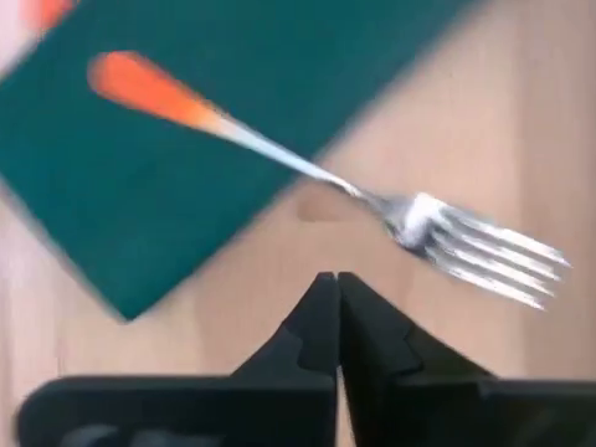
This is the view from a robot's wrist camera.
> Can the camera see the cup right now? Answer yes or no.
no
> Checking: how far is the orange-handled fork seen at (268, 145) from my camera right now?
The orange-handled fork seen at (268, 145) sits about 0.158 meters away.
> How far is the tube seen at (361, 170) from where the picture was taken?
I can't see the tube here.
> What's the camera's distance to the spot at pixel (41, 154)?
Depth: 0.168 meters.
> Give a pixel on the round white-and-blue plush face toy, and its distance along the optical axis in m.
I don't see the round white-and-blue plush face toy anywhere in the frame.
